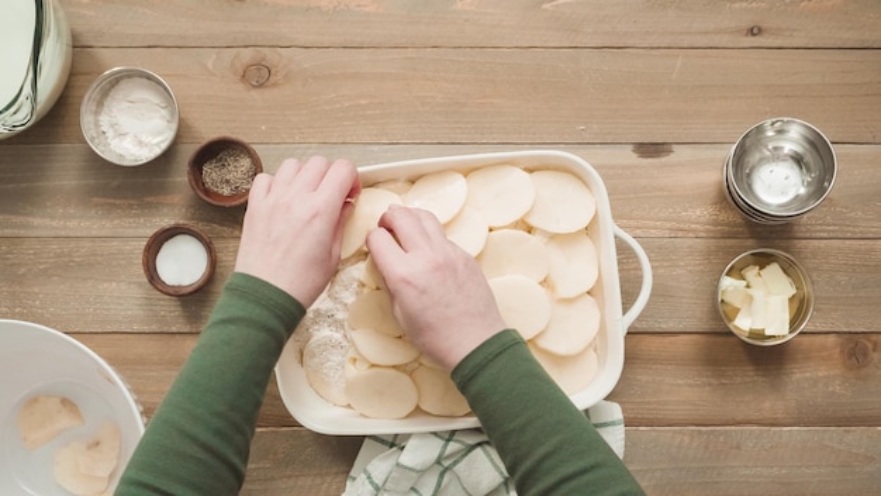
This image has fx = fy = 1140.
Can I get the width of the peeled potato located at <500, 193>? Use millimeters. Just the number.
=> 58
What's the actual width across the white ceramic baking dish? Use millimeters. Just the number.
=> 327
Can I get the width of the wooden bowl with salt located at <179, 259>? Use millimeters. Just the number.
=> 67
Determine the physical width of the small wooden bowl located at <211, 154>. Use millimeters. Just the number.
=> 64
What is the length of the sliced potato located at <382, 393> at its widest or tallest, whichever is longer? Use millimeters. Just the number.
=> 63
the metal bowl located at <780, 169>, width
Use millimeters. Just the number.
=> 96
